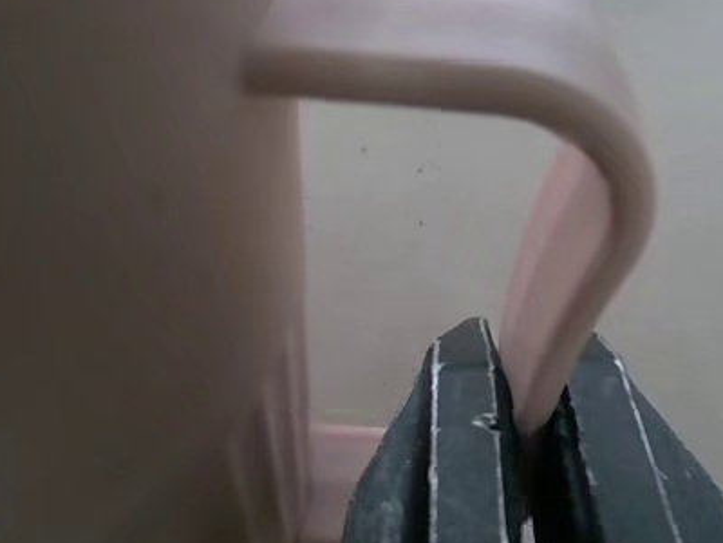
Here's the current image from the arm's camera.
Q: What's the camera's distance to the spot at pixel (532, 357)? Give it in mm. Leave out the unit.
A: 69
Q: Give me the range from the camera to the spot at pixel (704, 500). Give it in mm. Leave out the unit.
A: 60
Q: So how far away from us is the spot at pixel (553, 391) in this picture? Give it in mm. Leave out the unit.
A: 69
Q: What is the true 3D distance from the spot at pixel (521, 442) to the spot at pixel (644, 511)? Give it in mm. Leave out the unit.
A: 15
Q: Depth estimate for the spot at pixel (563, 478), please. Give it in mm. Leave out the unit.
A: 65
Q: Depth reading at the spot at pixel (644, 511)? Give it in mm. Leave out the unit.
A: 60
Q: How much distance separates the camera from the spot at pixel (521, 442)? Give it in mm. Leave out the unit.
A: 72
